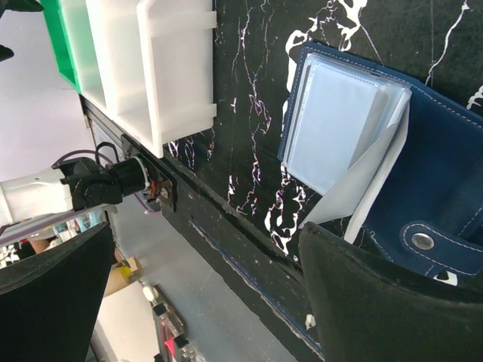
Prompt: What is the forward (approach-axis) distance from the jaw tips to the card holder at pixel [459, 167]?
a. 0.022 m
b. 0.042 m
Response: b

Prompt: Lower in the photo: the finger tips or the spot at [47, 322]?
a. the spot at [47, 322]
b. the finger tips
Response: a

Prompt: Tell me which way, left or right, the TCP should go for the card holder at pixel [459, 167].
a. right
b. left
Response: a

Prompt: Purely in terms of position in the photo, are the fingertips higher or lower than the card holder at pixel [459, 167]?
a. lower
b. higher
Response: a

